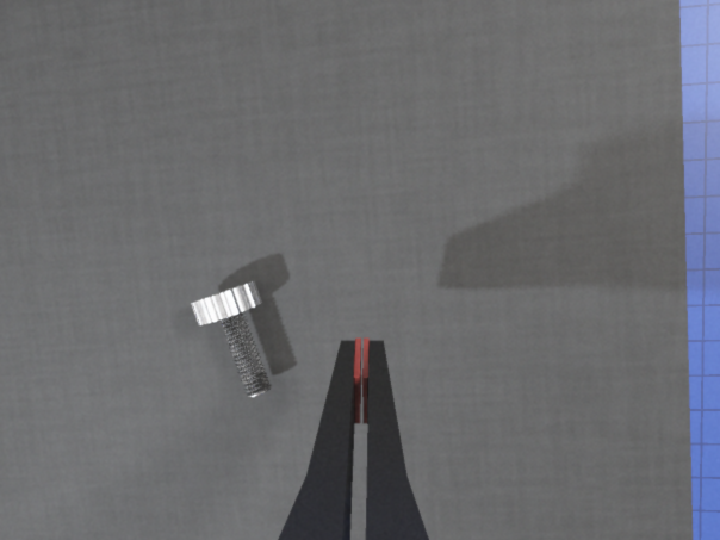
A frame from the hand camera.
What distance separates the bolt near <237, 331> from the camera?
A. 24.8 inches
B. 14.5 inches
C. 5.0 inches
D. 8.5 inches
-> D.
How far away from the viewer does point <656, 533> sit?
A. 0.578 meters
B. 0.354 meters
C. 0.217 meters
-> C.
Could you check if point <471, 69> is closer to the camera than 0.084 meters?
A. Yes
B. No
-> B.
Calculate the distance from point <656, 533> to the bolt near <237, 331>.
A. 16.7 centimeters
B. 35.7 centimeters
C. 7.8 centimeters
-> A.
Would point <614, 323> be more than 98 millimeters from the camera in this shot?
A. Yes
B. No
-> A.
